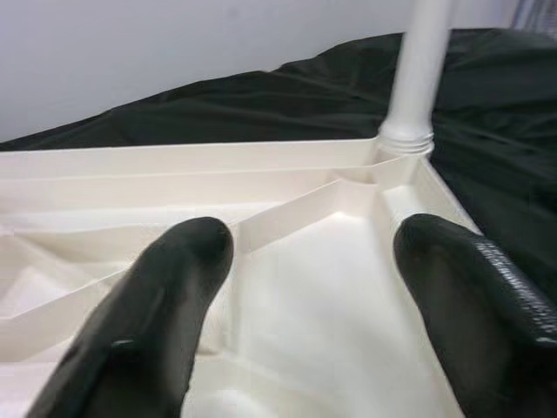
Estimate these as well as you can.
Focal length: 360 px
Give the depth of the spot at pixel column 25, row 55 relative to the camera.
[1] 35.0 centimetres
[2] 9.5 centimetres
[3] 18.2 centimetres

1

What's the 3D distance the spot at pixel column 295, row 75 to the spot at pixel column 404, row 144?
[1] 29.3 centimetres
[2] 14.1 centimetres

1

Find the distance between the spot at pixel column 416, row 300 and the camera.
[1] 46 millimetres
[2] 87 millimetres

2

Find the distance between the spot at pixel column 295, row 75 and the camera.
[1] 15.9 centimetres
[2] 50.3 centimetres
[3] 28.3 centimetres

2

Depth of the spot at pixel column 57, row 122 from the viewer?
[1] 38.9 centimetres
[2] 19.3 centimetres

1

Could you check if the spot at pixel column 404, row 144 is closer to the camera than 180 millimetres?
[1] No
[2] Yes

1

